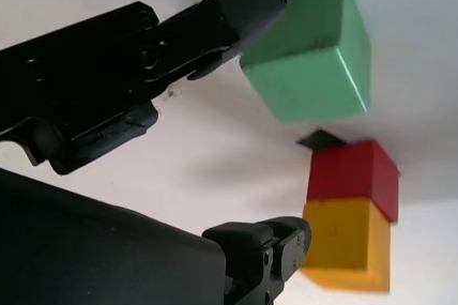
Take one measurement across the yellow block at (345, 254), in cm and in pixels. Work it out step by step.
True size ~ 5.8 cm
Edge pixels: (344, 289), (349, 200)
Size in the image = sqrt((349 - 344)**2 + (289 - 200)**2) = 89 px
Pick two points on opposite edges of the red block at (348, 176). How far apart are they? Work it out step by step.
True size ~ 6.1 cm
Edge pixels: (311, 172), (398, 183)
Size in the image = sqrt((398 - 311)**2 + (183 - 172)**2) = 88 px
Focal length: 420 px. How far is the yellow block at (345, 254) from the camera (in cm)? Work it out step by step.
Distance from the camera = focal length * true size / size in the image = 420 * 5.8 / 89 = 27.4 cm
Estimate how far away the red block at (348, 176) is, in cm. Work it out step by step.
Distance from the camera = focal length * true size / size in the image = 420 * 6.1 / 88 = 29.1 cm
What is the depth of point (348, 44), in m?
0.174
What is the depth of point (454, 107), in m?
0.244
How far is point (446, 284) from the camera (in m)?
0.499
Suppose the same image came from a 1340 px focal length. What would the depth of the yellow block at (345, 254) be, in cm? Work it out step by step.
Distance from the camera = focal length * true size / size in the image = 1340 * 5.8 / 89 = 87.3 cm
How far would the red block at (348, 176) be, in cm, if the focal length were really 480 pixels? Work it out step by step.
Distance from the camera = focal length * true size / size in the image = 480 * 6.1 / 88 = 33.3 cm
